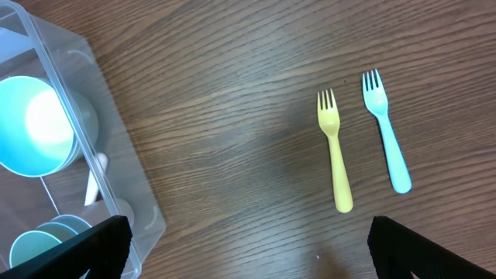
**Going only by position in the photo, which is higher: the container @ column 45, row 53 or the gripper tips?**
In the photo, the container @ column 45, row 53 appears higher than the gripper tips.

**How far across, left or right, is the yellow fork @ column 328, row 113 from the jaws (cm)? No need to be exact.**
Maybe 10 centimeters right.

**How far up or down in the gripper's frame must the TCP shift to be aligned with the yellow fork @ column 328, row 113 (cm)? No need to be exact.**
The gripper should go 3 centimeters down.

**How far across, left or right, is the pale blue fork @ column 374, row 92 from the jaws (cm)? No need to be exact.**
Maybe 15 centimeters right.

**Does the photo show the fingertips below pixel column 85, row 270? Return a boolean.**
False.

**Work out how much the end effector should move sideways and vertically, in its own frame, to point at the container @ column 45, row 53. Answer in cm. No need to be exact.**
Go 20 centimeters left and 5 centimeters up.

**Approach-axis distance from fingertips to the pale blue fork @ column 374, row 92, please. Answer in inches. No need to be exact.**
Looks like 9 inches.

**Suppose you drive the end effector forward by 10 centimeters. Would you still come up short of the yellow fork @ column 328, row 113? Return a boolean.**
true

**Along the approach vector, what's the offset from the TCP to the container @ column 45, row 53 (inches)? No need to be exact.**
7 inches ahead.

